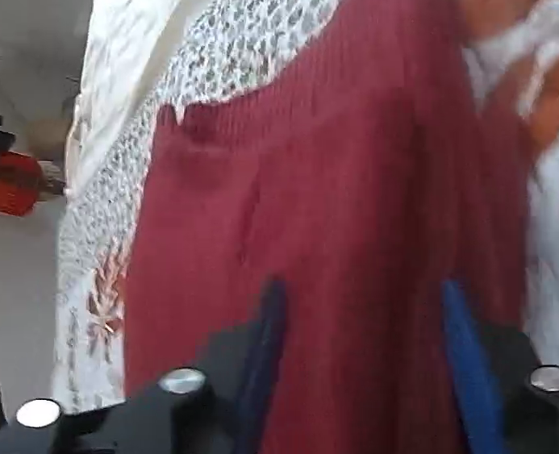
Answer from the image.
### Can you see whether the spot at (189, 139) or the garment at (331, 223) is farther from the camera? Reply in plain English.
The spot at (189, 139).

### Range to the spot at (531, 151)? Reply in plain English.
I'd estimate 135 millimeters.

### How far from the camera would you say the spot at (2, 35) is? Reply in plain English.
2360 millimeters or so.

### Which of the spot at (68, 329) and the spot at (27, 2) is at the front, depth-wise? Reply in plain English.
That would be the spot at (68, 329).

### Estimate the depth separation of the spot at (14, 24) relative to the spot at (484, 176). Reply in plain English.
2164 millimeters behind.

